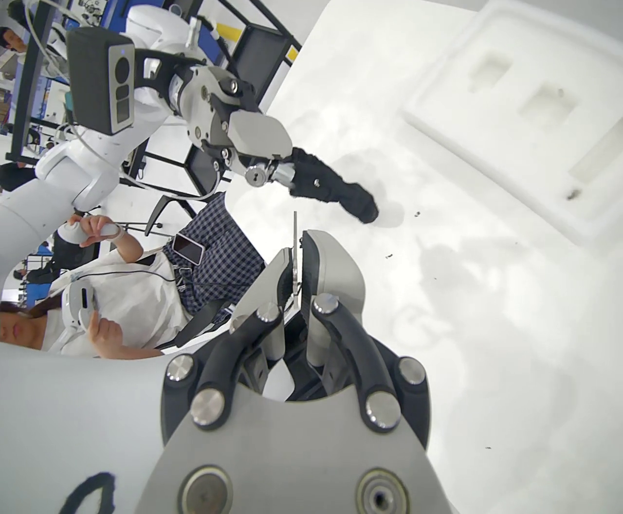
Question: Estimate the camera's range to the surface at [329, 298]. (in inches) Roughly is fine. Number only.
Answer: 4

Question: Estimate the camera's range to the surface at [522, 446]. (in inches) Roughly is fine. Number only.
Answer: 11

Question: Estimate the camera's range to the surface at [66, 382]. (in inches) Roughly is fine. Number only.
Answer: 10

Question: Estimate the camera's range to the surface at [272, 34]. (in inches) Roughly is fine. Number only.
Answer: 35

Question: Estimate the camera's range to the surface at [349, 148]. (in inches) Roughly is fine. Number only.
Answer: 18

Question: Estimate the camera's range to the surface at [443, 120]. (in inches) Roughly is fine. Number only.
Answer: 13

